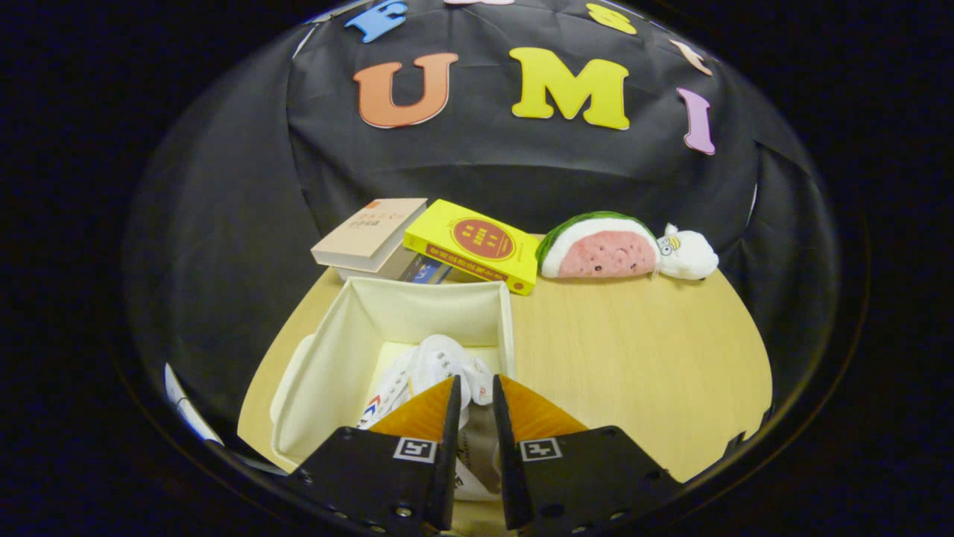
Operator: Suppose the robot spins its wrist half a turn around the camera's viewing axis. Would the small white plush at (x=674, y=265) then appear right or left of the yellow book?
Robot: left
Operator: Which way would a fan aimed from the watermelon-slice plush at (x=601, y=245) at the yellow book push the air, left or right as seen by the camera?
Robot: left
Operator: To slide the small white plush at (x=674, y=265) toward the centre of the photo, which side of it should I push, right or left?
Robot: right
